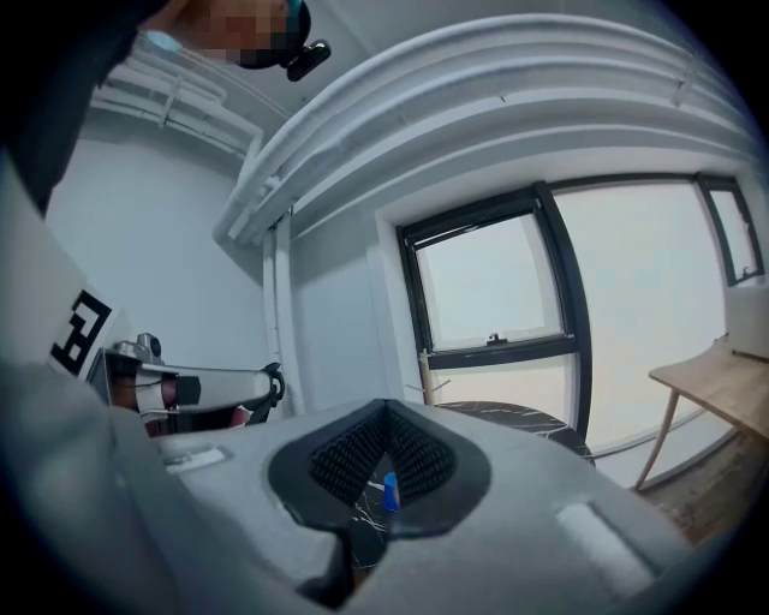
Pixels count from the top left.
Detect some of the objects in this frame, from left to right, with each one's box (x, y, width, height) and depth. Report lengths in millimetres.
1. white pipe: [263, 228, 19, 135]; 1071 mm
2. white pipe: [274, 214, 32, 202]; 1037 mm
3. black framed window: [399, 183, 192, 253]; 981 mm

